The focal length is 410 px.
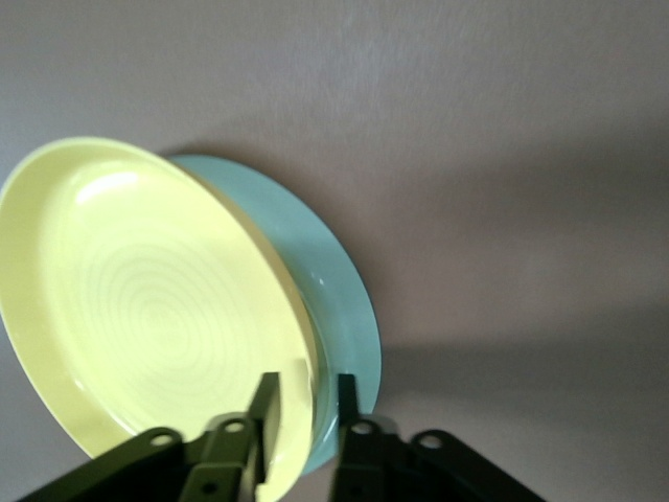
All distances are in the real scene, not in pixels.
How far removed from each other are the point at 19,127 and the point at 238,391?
0.608ft

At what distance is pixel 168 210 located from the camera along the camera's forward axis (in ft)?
0.588

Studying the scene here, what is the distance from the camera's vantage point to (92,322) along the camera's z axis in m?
0.224

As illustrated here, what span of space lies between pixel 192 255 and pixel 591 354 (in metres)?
0.167

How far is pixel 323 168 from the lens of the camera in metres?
0.162

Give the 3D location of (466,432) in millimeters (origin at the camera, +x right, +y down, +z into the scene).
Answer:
(56, 78, 175)

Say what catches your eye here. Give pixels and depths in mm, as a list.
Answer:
- green plate (337, 282): 173 mm

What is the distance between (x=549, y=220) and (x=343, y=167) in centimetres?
7.6

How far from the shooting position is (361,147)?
0.504 ft

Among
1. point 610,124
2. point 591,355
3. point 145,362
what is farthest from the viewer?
point 145,362

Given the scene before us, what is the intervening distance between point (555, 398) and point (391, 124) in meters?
0.123

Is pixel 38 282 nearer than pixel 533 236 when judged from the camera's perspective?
No

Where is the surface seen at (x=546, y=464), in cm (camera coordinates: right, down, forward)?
(8.7, 8.8, 16.6)

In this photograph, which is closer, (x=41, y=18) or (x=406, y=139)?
(x=406, y=139)

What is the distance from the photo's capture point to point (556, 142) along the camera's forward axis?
0.130 meters

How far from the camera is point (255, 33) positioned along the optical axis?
0.508ft

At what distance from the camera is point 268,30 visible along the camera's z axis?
0.153 metres

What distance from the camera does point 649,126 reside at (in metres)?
0.120
